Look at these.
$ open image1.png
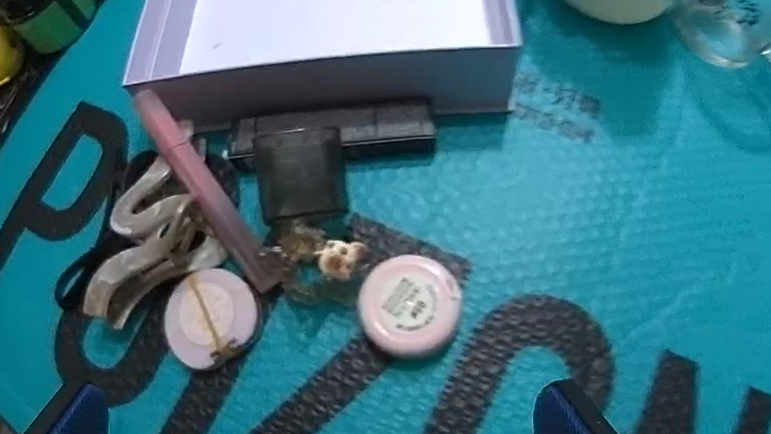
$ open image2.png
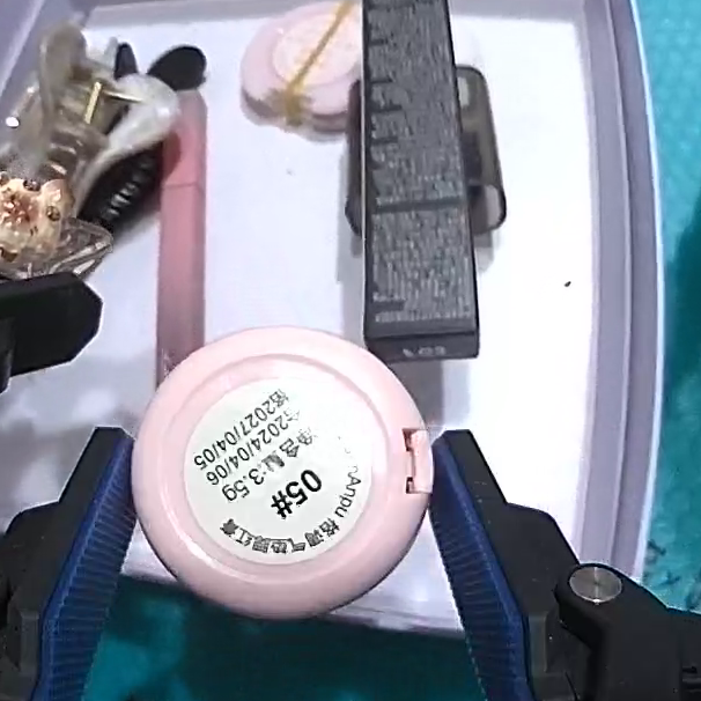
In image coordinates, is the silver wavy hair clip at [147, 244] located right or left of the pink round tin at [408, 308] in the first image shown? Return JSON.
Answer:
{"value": "left"}
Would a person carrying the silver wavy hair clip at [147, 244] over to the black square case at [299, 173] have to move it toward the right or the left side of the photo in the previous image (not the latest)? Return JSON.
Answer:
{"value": "right"}
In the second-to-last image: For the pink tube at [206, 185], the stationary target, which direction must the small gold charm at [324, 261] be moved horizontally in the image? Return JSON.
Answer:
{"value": "left"}
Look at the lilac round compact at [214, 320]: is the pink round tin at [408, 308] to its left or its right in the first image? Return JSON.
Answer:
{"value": "right"}
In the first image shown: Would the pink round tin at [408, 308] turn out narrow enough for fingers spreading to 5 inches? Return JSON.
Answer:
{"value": true}
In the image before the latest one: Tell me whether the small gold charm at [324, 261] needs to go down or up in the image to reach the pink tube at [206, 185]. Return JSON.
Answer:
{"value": "up"}
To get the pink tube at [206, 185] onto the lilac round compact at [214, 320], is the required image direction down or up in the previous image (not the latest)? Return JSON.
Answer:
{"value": "down"}
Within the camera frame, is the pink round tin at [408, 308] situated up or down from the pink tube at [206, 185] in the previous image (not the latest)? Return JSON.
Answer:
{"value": "down"}
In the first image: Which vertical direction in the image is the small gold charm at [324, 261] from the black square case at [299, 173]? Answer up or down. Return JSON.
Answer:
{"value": "down"}
